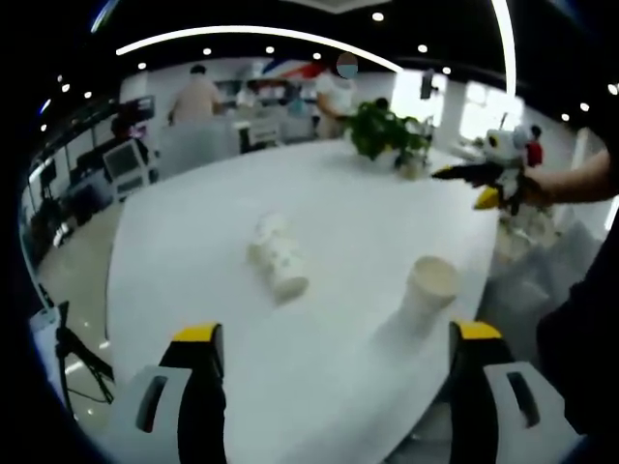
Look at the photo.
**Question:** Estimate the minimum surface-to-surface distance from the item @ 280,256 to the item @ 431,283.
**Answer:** 5.3 in

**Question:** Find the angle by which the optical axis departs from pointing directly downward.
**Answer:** 54 deg

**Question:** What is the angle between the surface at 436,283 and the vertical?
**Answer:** 88 deg

